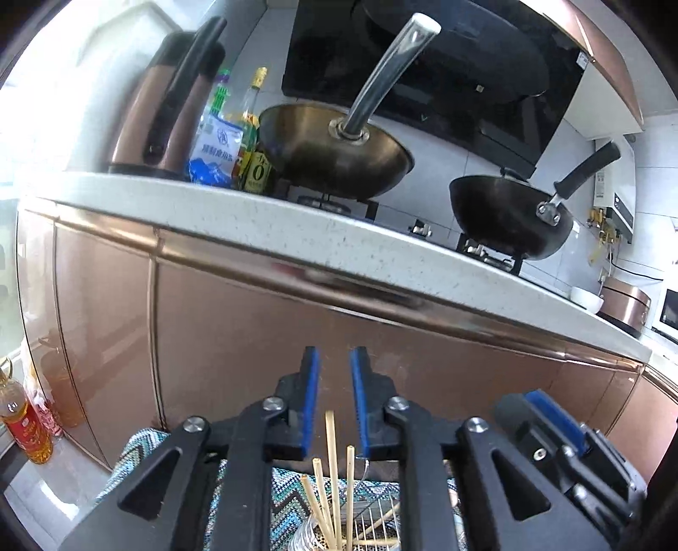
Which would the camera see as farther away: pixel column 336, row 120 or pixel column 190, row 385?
pixel column 336, row 120
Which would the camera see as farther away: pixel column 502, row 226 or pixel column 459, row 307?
pixel column 502, row 226
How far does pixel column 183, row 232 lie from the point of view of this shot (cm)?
22 cm
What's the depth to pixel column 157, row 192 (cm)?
21 cm
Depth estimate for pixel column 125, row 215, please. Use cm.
21 cm
